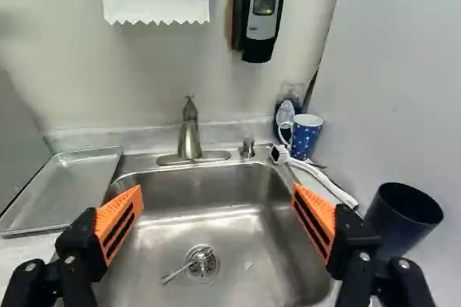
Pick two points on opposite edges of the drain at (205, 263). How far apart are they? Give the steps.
Physical size ≈ 8.1 cm
Edges: (193, 263), (219, 263)
Size in pixels = 219 − 193 = 26 px
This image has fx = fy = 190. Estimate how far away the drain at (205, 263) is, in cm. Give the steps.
Depth = focal length × physical size ÷ size in pixels = 190 × 8.1 ÷ 26 = 59.2 cm
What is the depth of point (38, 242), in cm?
41.9
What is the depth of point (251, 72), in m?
0.64
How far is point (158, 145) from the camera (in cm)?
71.3
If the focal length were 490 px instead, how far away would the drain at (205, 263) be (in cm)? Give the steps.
Depth = focal length × physical size ÷ size in pixels = 490 × 8.1 ÷ 26 = 152.7 cm
